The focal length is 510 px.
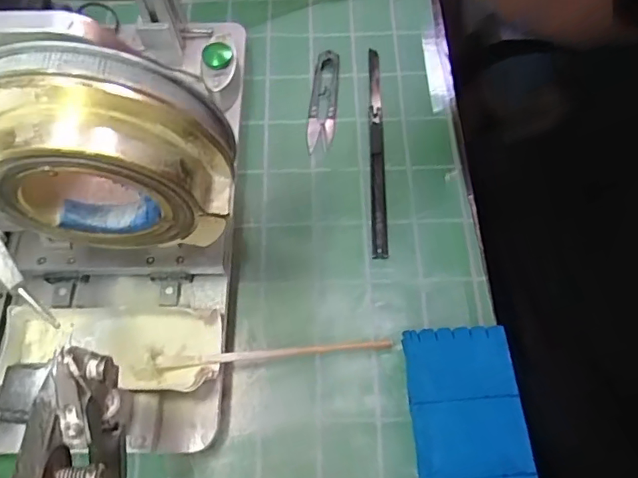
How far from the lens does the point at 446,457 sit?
0.972ft

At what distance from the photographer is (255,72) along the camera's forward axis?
1.464 ft

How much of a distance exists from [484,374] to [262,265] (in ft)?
0.553

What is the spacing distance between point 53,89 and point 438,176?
0.936 feet

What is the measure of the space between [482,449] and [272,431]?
130 millimetres

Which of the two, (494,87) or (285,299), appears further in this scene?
(494,87)

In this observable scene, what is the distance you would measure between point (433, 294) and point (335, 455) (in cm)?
12.8

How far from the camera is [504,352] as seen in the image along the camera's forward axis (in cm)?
32.6

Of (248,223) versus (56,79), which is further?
(248,223)

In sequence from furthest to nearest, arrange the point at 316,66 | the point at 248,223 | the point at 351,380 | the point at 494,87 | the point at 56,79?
the point at 494,87 > the point at 316,66 > the point at 248,223 > the point at 351,380 > the point at 56,79

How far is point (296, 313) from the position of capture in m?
0.359

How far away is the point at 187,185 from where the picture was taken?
22.1cm

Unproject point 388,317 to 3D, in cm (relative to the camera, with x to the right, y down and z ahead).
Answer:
(4.9, 5.5, 35.7)

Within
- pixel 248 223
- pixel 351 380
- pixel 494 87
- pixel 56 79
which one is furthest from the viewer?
pixel 494 87

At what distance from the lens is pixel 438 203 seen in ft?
1.289

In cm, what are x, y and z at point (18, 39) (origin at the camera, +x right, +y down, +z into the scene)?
(-11.5, -7.7, 19.6)

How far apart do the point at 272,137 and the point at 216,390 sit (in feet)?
0.676

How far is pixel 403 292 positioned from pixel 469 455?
0.114m

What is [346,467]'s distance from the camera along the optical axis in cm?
32.0

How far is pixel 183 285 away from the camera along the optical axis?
34.6 cm

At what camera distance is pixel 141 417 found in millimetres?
305

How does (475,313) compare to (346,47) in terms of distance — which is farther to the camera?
(346,47)

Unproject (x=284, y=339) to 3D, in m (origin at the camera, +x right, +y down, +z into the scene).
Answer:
(-0.024, 0.069, 0.352)
